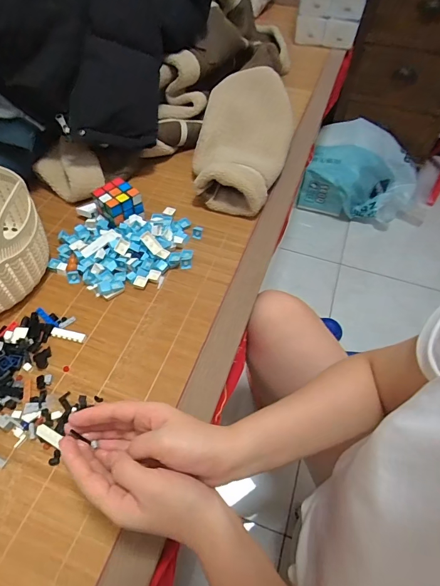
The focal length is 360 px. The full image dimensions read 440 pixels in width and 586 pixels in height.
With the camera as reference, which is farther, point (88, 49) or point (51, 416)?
point (88, 49)

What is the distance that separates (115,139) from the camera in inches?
25.59

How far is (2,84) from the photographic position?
0.55 metres

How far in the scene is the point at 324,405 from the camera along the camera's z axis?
0.37 metres

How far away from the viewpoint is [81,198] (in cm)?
66.9

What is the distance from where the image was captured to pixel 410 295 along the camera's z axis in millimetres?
1167

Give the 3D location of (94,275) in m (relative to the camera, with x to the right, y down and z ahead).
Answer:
(-0.196, -0.028, 0.561)

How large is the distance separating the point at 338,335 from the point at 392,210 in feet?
1.98

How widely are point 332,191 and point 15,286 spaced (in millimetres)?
1057

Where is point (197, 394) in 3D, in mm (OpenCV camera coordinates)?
(-30, 133, 468)

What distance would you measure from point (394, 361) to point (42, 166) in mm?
665

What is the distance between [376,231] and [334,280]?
1.056 feet

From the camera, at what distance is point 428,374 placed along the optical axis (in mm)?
313

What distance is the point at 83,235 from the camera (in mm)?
613

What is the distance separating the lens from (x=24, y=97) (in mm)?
577

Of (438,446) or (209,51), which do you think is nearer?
(438,446)

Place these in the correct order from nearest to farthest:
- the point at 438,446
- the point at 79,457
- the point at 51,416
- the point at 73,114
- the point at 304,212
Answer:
the point at 438,446 < the point at 79,457 < the point at 51,416 < the point at 73,114 < the point at 304,212

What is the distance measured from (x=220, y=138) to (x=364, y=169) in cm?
80.0

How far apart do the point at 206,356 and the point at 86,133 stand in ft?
1.44

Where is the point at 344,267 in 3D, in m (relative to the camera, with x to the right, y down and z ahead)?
(0.426, -0.089, 1.230)

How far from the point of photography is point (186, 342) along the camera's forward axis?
0.50 m

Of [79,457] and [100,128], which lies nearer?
[79,457]

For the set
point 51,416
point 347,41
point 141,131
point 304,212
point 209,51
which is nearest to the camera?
point 51,416
